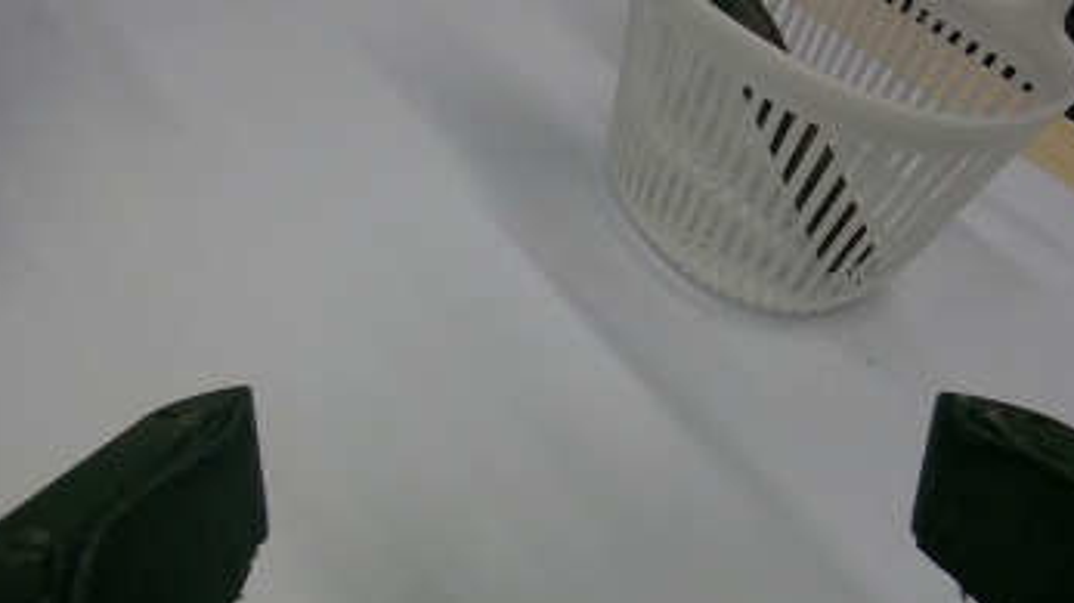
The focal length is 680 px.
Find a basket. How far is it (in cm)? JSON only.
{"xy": [803, 159], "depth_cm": 19.3}
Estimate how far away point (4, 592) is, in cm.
5.2
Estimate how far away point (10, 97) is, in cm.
27.6
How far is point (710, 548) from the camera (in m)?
0.200
